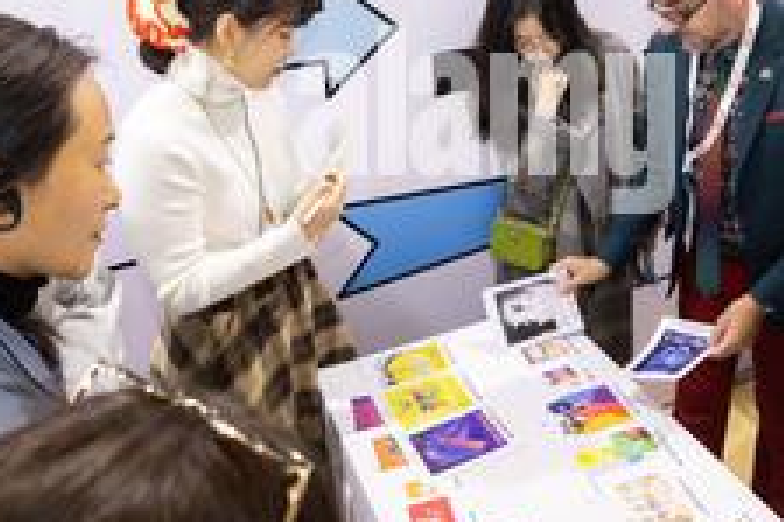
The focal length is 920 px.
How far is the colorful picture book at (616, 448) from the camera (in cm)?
171.9
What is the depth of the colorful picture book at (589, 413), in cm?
183.9
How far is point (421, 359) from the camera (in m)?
2.04
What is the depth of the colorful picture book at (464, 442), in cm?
176.0
